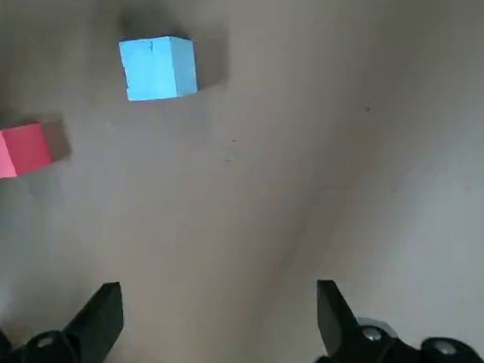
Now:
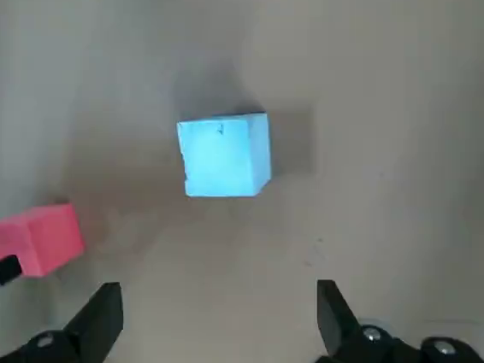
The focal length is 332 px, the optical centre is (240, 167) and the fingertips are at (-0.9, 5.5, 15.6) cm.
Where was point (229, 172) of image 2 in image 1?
[158, 81]
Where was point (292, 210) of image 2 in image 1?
[214, 116]
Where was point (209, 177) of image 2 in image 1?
[144, 84]
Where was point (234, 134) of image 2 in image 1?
[161, 49]
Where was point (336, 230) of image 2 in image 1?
[246, 130]
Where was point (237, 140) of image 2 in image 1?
[163, 54]
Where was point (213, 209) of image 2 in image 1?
[150, 112]
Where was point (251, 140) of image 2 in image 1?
[174, 54]
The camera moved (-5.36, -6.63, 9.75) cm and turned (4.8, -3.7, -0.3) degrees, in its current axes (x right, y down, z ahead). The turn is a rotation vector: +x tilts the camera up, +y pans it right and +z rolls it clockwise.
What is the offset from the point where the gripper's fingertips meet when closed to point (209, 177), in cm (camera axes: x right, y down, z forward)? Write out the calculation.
Same point in image 1: (144, 84)
Lens distortion: small
With the camera's turn undone = (144, 84) rotated by (-4.8, 3.7, 0.3) degrees = (169, 114)
Parallax in y = 114 − 177 = -63 px
Pixels from centre = 114 − 167 = -53 px
Depth = (focal length × move down − pixels from centre × move ahead) ÷ parallax = (332 × (-6.63) − (-53) × 9.75) ÷ (-63) = (-2201.16 − (-516.75)) ÷ (-63) = -1684.41 ÷ (-63) = 26.7 cm
Right of the camera = (x − centre x) × depth ÷ focal length = (209 − 240) × 26.7 ÷ 332 = -2.5 cm
Down from the camera = (y − centre y) × depth ÷ focal length = (177 − 167) × 26.7 ÷ 332 = 0.8 cm
From the fingertips = (right, down, depth) − fingertips = (-2.5, 0.8, 26.7) − (-0.9, 5.5, 15.6) = (-1.6, -4.7, 11.1) cm
Between the fingers? no
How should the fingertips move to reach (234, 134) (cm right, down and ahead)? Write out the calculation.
Same point in image 1: (161, 49)
Lens distortion: small
With the camera's turn undone = (161, 49) rotated by (-4.8, 3.7, 0.3) degrees = (186, 80)
Parallax in y = 80 − 134 = -54 px
Pixels from centre = 80 − 167 = -87 px
Depth = (focal length × move down − pixels from centre × move ahead) ÷ parallax = (332 × (-6.63) − (-87) × 9.75) ÷ (-54) = (-2201.16 − (-848.25)) ÷ (-54) = -1352.91 ÷ (-54) = 25.1 cm
Right of the camera = (x − centre x) × depth ÷ focal length = (234 − 240) × 25.1 ÷ 332 = -0.5 cm
Down from the camera = (y − centre y) × depth ÷ focal length = (134 − 167) × 25.1 ÷ 332 = -2.5 cm
From the fingertips = (right, down, depth) − fingertips = (-0.5, -2.5, 25.1) − (-0.9, 5.5, 15.6) = (0.4, -8.0, 9.5) cm
Between the fingers? no
